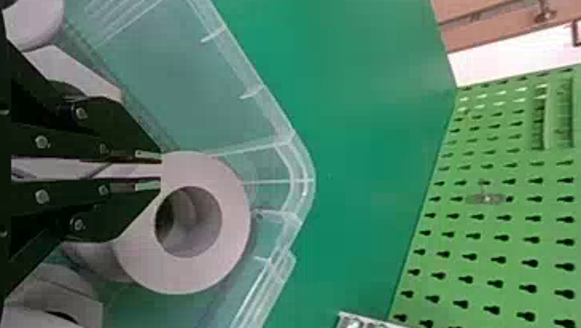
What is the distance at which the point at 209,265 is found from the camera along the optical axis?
247mm

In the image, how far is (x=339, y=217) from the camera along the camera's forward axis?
1.861 ft

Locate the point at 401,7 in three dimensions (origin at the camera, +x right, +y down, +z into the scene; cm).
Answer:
(26.2, -36.8, 80.2)

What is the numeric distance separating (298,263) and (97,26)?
366mm

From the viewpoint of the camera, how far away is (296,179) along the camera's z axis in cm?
29.4

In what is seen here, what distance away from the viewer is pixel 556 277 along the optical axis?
0.547 meters

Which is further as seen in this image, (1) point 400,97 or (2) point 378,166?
(1) point 400,97

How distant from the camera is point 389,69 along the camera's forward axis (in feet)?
2.406

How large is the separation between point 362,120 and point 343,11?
0.647 ft

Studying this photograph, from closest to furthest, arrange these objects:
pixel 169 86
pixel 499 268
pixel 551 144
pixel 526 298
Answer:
pixel 169 86
pixel 526 298
pixel 499 268
pixel 551 144

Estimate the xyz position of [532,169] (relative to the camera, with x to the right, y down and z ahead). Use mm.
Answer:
(522, 12, 721)

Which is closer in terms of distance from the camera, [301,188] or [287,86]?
[301,188]

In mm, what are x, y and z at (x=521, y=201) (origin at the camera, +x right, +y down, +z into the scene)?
(470, 76, 681)

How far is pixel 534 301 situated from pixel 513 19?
1352 millimetres

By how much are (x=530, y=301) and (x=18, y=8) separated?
72.7 cm

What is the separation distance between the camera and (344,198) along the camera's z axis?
1.900 feet

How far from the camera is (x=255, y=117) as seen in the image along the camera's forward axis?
0.271 metres

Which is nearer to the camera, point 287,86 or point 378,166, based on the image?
point 287,86

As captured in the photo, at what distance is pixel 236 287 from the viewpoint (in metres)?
0.256

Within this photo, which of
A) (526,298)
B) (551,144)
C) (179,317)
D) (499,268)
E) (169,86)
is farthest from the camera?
(551,144)

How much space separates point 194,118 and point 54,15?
0.120 meters

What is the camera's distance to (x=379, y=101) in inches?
27.28

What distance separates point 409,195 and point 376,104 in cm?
22.6
